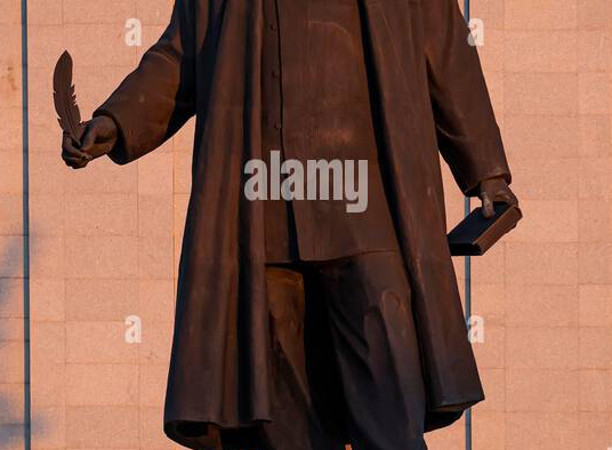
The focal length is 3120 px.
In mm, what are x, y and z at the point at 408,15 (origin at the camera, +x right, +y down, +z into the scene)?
(409, -839, 12487)

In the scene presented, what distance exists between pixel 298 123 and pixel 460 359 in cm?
113

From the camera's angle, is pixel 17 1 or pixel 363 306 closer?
pixel 363 306

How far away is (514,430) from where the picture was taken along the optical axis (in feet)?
98.2

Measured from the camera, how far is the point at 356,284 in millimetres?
12226

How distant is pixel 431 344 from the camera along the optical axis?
1220cm

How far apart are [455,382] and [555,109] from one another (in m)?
18.2

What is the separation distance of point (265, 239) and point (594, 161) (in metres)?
18.3

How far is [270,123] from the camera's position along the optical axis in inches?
482

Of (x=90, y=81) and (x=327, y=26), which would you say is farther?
(x=90, y=81)

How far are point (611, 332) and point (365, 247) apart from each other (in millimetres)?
18266

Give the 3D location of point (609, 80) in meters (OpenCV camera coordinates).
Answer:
(2.96, -1.41, 30.41)

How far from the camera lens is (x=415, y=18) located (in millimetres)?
12550

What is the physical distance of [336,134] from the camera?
1225cm

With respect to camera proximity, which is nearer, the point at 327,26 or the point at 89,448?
the point at 327,26

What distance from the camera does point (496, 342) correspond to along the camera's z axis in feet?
98.5

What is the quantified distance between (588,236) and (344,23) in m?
18.1

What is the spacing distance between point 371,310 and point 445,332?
1.06ft

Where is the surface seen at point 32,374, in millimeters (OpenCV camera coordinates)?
(-2641, 1439, 30089)

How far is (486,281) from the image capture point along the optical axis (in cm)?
3009

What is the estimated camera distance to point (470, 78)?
12.7 meters
